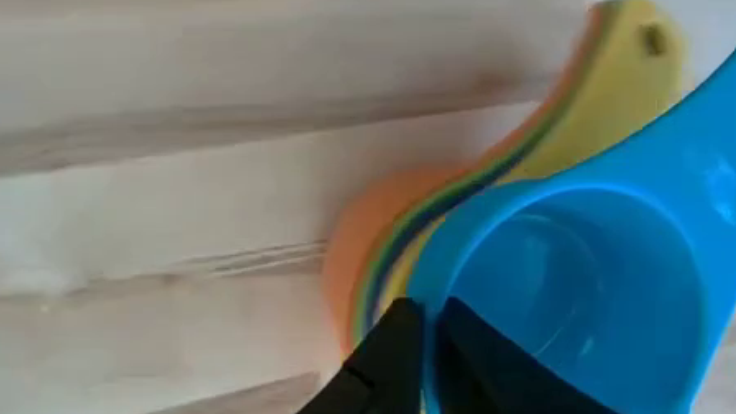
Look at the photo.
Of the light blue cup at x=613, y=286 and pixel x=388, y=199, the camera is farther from pixel x=388, y=199.
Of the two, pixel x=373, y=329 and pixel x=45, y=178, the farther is pixel x=45, y=178.
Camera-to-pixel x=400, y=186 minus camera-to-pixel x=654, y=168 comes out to 8.7 cm.
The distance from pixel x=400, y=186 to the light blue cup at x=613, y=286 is 8.9 cm.
